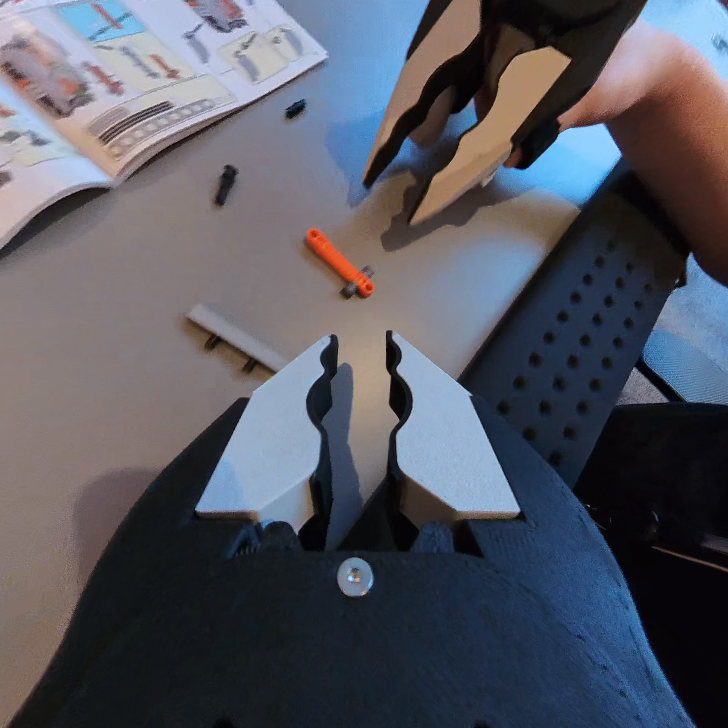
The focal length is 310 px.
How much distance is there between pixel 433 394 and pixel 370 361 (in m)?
0.102

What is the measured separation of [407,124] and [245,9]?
160mm

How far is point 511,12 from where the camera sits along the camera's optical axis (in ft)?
0.525

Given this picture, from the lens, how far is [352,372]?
0.191m

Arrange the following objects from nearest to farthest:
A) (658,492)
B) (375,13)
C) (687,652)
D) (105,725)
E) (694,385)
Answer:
(105,725)
(687,652)
(658,492)
(375,13)
(694,385)

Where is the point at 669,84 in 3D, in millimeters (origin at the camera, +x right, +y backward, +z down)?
(202, -203, -185)

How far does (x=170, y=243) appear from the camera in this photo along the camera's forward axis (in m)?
0.177

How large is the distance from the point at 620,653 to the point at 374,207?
0.234 m

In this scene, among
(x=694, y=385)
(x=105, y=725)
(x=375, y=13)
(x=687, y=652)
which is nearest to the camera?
(x=105, y=725)

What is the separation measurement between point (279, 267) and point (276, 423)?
0.441 ft

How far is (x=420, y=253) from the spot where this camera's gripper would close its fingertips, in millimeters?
103

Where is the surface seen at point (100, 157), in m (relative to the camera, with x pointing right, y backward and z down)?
(-0.147, -0.170, -0.115)

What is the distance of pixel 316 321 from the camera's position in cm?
19.1

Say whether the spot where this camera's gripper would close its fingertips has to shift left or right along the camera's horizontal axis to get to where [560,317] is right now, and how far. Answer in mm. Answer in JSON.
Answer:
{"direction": "right", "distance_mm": 140}

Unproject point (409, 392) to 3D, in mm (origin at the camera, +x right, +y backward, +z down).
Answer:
(14, -96, 9)

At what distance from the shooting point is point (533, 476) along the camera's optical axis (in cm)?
7.0

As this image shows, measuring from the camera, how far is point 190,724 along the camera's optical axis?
0.122 feet

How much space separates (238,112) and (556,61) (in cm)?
18.8

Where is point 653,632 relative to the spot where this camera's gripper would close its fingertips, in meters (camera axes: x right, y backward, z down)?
(0.164, -0.020, 0.166)

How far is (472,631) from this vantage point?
44 mm

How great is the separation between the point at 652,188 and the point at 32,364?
17.79 inches

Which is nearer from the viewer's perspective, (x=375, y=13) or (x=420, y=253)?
(x=420, y=253)

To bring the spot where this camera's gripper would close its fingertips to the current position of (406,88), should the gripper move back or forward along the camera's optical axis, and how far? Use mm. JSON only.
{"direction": "forward", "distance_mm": 21}

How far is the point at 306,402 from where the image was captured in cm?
9.2

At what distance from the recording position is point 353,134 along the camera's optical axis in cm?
22.5

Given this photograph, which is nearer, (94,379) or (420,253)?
(94,379)
